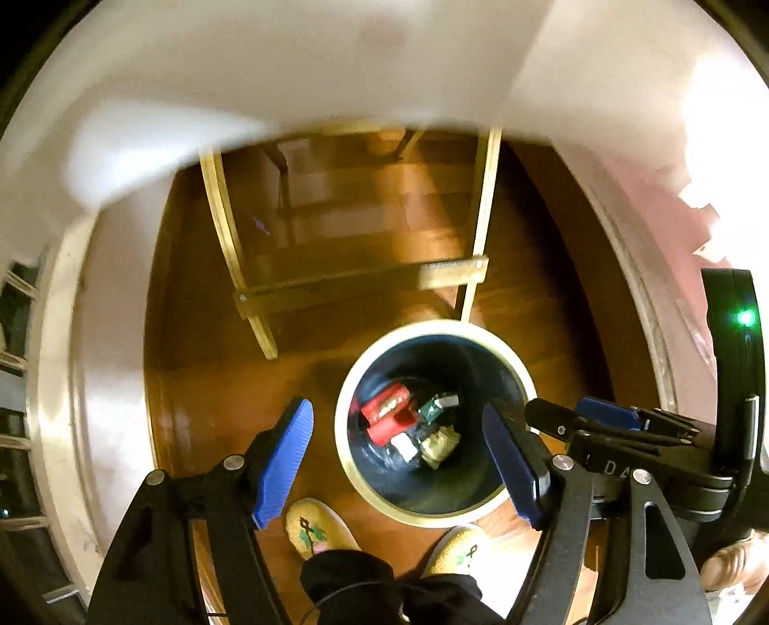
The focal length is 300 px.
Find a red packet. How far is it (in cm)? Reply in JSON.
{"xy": [396, 395], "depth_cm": 50.6}
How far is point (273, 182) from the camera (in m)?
0.658
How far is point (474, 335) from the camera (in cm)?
34.2
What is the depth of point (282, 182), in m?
0.661
